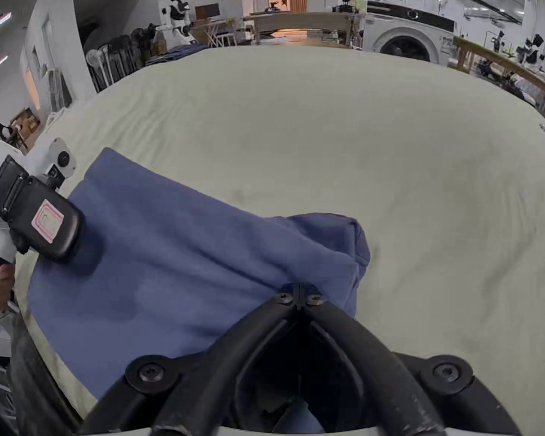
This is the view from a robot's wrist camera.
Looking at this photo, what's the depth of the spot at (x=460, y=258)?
0.118 metres.

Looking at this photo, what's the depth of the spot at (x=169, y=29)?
2.303 metres.

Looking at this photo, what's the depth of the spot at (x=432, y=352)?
0.091 metres.

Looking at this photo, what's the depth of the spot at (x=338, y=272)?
0.110 metres.

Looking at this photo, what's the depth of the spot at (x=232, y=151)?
0.215 metres.

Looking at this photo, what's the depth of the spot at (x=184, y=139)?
0.243 metres.

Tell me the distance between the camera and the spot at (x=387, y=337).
Approximately 0.103 metres.

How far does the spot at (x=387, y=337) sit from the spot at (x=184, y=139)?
About 0.283 metres.

